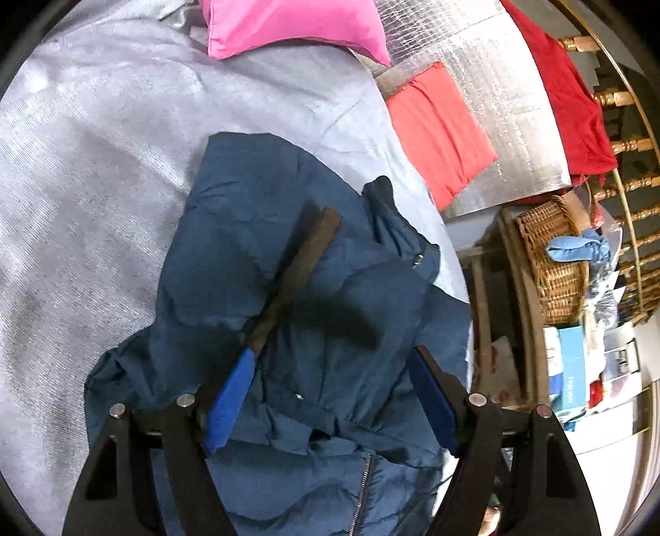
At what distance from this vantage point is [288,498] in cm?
13.5

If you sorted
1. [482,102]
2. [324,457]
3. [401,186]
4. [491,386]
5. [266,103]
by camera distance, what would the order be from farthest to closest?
[491,386] > [482,102] > [401,186] > [266,103] > [324,457]

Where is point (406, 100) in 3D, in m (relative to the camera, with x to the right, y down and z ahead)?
(0.206, -0.495, 0.533)

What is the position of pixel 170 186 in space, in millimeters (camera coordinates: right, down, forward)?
(-109, -67, 140)

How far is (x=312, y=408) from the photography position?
0.135m

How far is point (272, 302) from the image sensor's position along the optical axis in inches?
5.63

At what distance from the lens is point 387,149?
444 mm

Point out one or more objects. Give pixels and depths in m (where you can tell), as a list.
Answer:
- silver foil mat (507, 82)
- brown strip (297, 272): 0.150 m
- pink cushion (289, 25)
- grey bedspread (90, 173)
- navy puffer jacket (264, 230): 0.149 m
- orange-red cushion (440, 132): 0.593 m

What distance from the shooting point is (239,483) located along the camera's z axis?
0.114 metres

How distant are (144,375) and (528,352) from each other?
2.746 ft

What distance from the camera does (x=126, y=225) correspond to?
113 mm

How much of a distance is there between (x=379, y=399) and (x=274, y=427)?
0.069 m

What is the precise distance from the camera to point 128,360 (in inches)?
3.68

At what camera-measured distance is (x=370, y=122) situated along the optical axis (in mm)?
382

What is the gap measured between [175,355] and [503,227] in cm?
111.5

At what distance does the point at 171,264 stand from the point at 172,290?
14 mm

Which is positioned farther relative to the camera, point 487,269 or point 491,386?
point 487,269

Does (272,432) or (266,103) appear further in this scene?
(266,103)
